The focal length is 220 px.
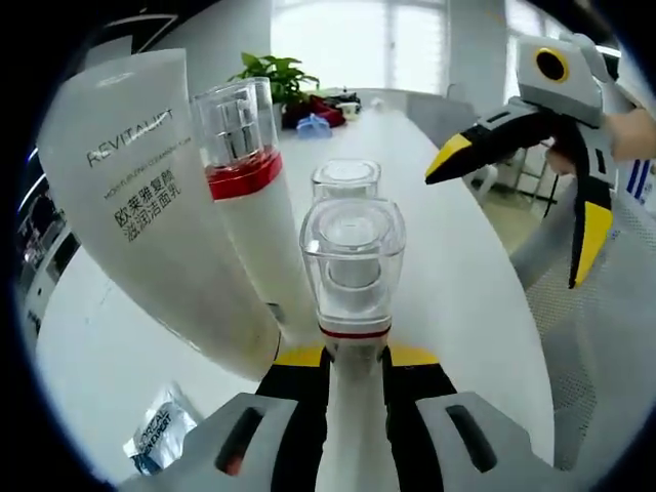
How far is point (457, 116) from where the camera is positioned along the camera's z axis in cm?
120.6

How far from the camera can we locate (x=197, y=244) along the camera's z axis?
58 millimetres

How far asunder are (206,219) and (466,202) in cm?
34.6

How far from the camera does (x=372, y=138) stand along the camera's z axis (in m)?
0.574

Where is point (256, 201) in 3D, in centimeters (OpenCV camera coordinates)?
(-3.9, -2.2, 8.4)

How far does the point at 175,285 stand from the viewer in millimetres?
49

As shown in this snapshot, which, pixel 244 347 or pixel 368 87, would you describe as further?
pixel 368 87

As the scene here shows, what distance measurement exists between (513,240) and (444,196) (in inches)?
63.05

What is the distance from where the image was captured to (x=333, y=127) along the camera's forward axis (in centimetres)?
73.4

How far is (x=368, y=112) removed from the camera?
1.129 m

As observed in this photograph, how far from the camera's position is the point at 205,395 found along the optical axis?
0.372ft

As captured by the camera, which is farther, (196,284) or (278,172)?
(278,172)

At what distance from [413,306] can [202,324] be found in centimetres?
15.9

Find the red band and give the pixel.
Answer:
(245, 185)

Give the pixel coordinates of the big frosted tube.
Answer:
(132, 195)

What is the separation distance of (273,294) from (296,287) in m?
0.018

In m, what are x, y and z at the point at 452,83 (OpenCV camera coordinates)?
(0.967, -1.579, 1.388)

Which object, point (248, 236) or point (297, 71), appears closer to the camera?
point (248, 236)

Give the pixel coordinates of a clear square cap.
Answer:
(352, 262)

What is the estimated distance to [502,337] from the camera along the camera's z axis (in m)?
0.144
